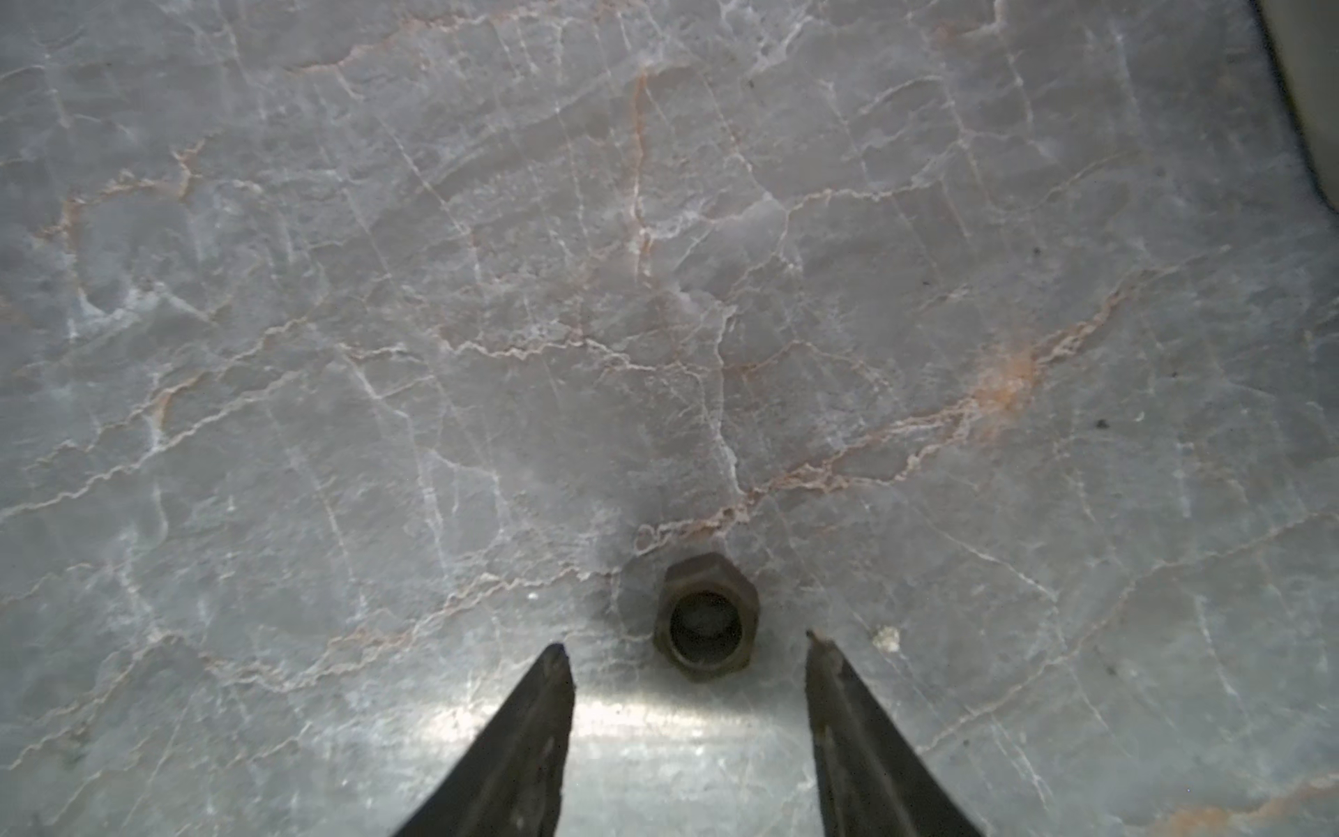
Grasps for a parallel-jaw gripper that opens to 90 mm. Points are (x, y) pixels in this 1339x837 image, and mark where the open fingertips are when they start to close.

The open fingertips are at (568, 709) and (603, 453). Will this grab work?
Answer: No

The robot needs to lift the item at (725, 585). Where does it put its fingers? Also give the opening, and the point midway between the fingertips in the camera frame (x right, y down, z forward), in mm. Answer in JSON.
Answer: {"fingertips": [[610, 603], [808, 610]], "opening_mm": 44, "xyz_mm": [5, 42, 104]}

